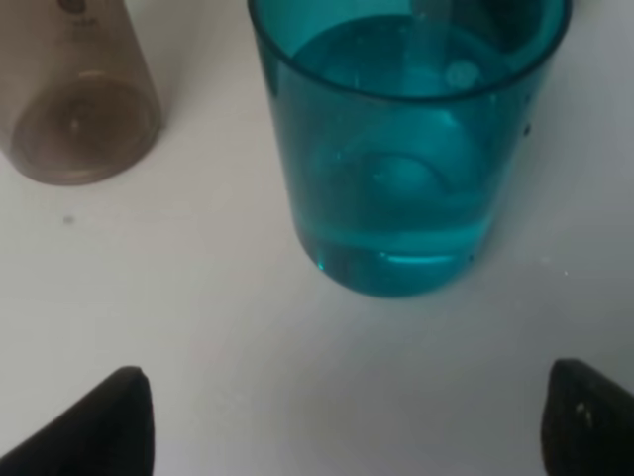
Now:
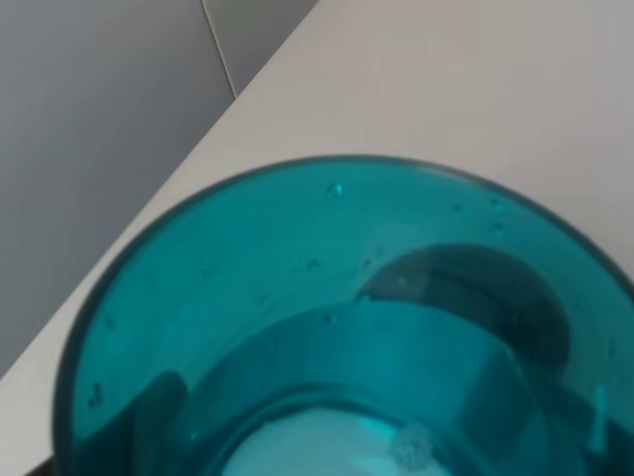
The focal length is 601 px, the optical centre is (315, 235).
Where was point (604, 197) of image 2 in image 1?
out of view
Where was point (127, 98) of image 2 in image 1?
out of view
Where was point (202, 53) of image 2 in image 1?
out of view
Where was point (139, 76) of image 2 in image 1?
out of view
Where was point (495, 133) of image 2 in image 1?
out of view
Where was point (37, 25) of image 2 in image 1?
out of view
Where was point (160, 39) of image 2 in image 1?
out of view
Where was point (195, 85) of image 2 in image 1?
out of view
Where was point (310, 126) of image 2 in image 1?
out of view
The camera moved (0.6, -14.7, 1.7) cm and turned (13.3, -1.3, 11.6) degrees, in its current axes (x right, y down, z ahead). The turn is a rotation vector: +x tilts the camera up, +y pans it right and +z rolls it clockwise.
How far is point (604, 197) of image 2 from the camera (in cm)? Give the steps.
Match in image 1: out of view, so can't triangulate
Estimated depth ≈ 36.6 cm
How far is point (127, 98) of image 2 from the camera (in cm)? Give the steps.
Match in image 1: out of view, so can't triangulate
Estimated depth ≈ 49.8 cm
